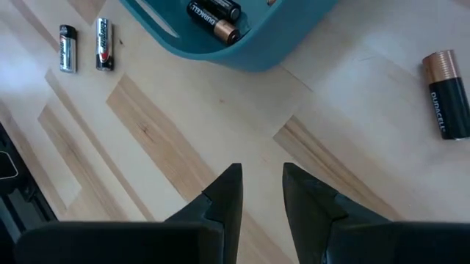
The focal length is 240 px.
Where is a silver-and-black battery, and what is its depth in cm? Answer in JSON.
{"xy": [67, 29], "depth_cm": 25.1}
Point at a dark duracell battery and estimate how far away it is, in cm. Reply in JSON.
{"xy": [439, 62], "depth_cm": 13.0}
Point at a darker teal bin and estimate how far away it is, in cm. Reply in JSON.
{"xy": [275, 26], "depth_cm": 10.9}
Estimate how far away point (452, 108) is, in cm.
12.7
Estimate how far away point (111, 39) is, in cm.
23.6
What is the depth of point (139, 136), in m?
0.224
